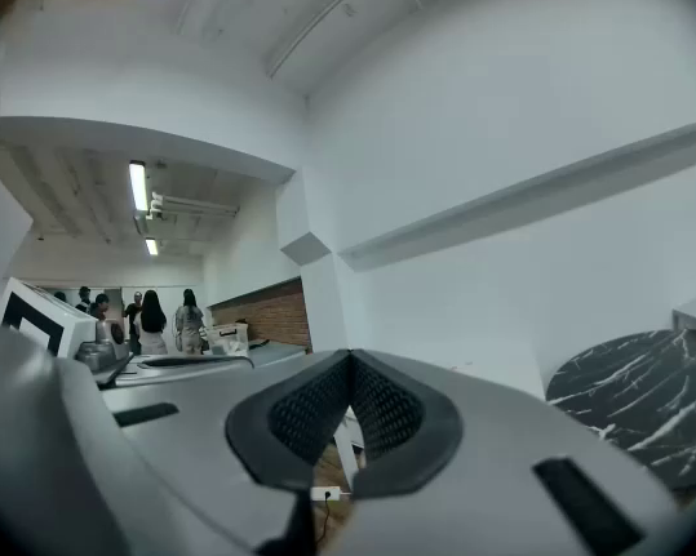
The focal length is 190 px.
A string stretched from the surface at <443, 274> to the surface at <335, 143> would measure one hundred sixteen centimetres.
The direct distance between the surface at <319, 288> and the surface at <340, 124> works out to one hundred twenty-two centimetres.
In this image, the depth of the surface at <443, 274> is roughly ninety-eight centimetres.
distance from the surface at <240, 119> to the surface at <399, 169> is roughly one hundred seventeen centimetres
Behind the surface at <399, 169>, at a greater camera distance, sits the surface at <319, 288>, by forty-four centimetres.
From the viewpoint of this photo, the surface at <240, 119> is one hundred one centimetres away.
